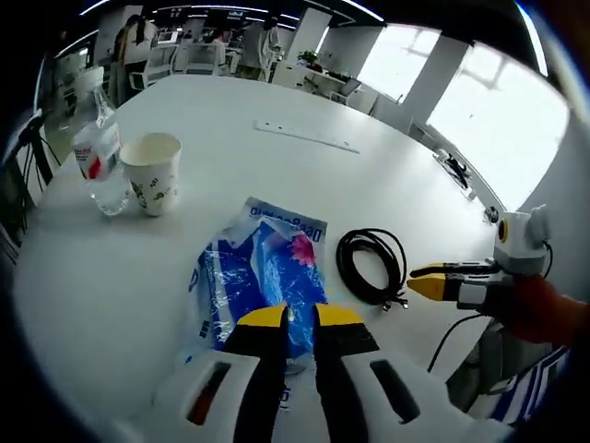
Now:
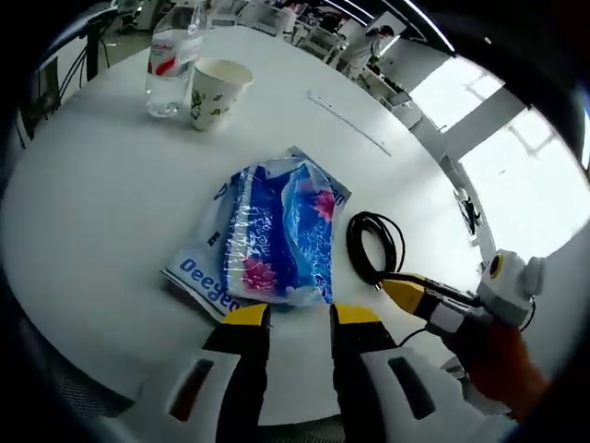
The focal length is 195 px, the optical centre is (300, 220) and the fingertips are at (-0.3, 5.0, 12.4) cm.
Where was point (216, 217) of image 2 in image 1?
[197, 307]
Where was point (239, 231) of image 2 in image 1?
[223, 311]
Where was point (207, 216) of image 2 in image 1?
[189, 311]
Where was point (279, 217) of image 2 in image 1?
[257, 286]
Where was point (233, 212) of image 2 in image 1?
[212, 295]
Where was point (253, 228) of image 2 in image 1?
[235, 303]
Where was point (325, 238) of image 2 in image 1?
[314, 282]
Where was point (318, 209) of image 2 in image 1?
[297, 258]
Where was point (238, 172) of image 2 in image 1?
[202, 252]
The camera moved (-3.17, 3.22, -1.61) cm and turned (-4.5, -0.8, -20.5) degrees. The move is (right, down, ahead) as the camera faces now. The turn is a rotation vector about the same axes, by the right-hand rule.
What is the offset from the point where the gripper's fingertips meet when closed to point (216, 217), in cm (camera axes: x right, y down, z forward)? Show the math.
In image 1: (197, 307)
Lens distortion: too large to triangulate
Depth by eye ≈ 16.3 cm
Right of the camera ≈ -7.6 cm
Down from the camera ≈ -0.3 cm
From the fingertips = (right, down, depth) − fingertips = (-7.6, -0.3, 16.3) − (-0.3, 5.0, 12.4) = (-7.3, -5.3, 3.9) cm
Would the fingertips close on that exact spot? no
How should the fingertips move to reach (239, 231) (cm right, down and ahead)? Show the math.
In image 1: (223, 311)
Lens distortion: too large to triangulate
Depth by eye ≈ 15.7 cm
Right of the camera ≈ -5.1 cm
Down from the camera ≈ 0.9 cm
From the fingertips = (right, down, depth) − fingertips = (-5.1, 0.9, 15.7) − (-0.3, 5.0, 12.4) = (-4.8, -4.1, 3.3) cm
Would the fingertips close on that exact spot? no
